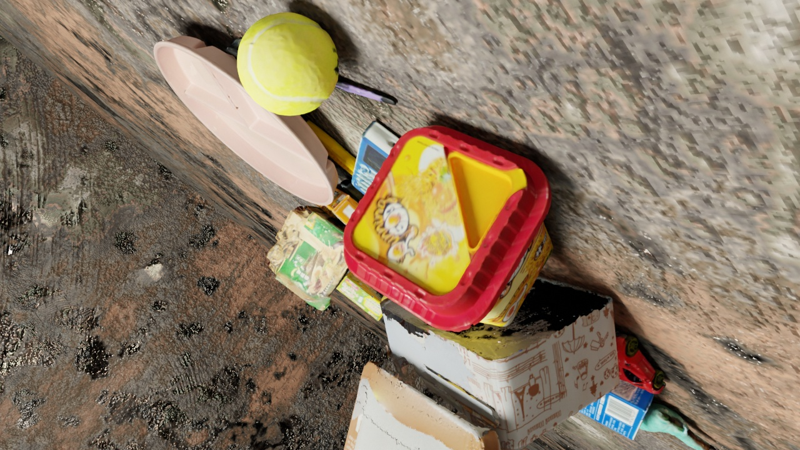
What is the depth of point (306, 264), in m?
0.78
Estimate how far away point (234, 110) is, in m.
0.58
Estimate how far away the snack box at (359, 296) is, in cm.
98.1
